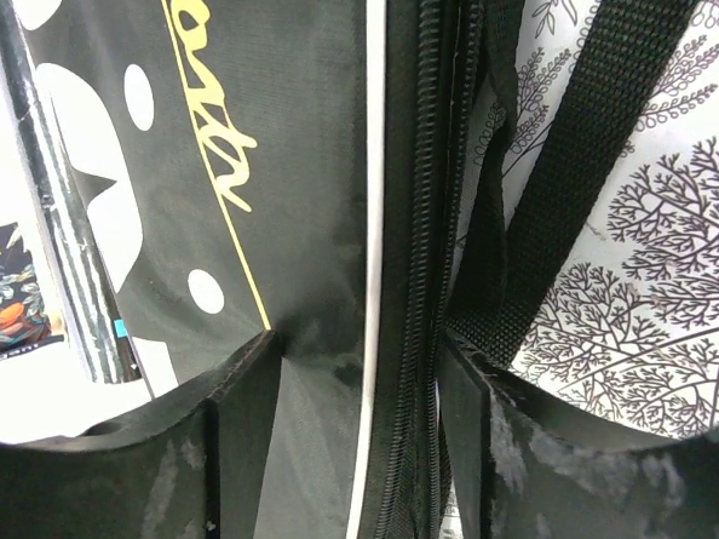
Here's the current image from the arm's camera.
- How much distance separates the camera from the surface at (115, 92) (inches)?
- 6.0 inches
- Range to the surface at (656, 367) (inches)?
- 4.7 inches
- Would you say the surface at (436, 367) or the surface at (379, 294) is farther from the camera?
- the surface at (436, 367)
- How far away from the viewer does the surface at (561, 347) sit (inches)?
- 5.3 inches
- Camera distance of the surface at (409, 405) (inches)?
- 5.1 inches
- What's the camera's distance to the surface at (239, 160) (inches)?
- 4.9 inches
